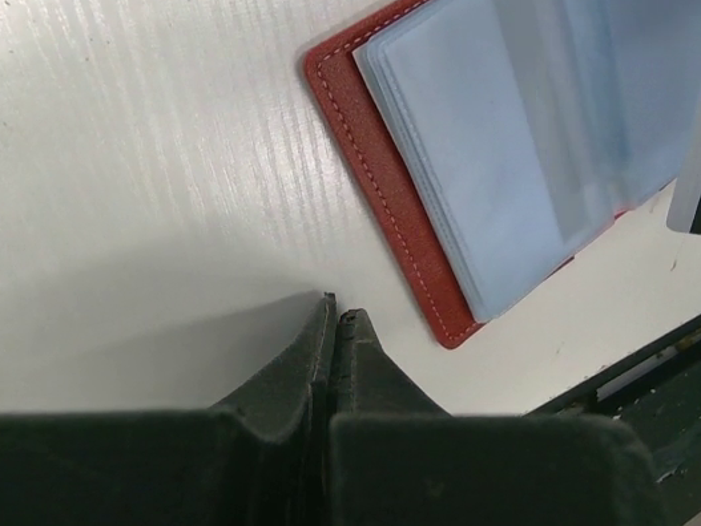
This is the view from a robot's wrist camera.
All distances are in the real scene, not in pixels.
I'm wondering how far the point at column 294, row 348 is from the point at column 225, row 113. roughly 5.7 centimeters
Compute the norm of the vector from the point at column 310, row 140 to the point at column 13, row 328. roughly 8.1 centimeters
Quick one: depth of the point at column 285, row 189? roughly 13.4 centimeters
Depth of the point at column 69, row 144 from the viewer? roughly 11.1 centimeters
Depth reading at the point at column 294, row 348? roughly 10.9 centimeters
